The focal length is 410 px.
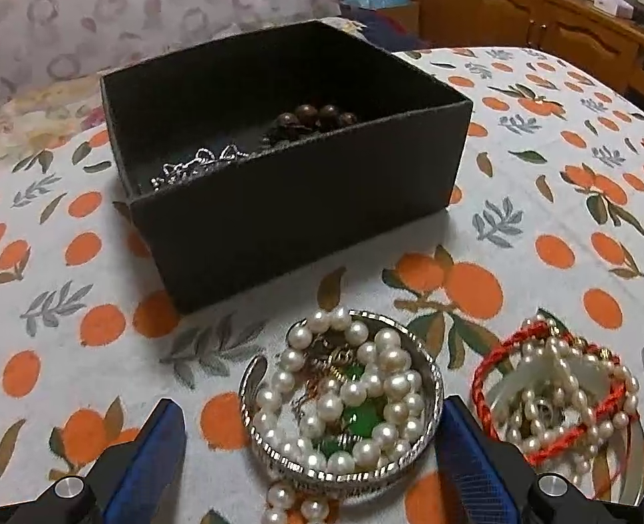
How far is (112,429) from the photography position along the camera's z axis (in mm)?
116

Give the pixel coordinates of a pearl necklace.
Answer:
(351, 398)

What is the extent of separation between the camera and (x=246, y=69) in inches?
8.38

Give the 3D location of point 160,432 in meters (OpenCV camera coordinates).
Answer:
(-0.043, 0.045, 0.097)

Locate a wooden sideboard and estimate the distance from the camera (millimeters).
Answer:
(545,10), 1088 millimeters

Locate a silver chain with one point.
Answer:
(198, 167)

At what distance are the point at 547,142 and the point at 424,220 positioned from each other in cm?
13.2

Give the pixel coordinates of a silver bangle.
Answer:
(345, 478)

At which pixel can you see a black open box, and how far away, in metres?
(284, 164), 0.121 metres

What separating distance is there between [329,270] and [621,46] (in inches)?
54.16

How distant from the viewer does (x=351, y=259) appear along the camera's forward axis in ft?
0.539

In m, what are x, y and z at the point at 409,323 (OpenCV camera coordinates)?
(0.032, 0.022, 0.144)

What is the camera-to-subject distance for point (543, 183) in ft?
0.667

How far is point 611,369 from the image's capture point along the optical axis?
0.111 meters

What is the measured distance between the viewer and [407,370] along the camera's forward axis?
119 mm

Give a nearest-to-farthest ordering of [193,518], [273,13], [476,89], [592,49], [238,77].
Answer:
[193,518] < [238,77] < [476,89] < [592,49] < [273,13]

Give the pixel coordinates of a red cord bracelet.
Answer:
[552, 398]

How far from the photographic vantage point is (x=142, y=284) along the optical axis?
6.20 inches

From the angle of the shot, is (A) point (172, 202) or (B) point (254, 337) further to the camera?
(B) point (254, 337)

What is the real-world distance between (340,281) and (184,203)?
0.227ft

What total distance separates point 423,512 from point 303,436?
4.3 cm

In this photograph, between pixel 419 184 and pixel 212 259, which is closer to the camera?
pixel 212 259

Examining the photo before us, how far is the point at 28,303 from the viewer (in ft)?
0.495
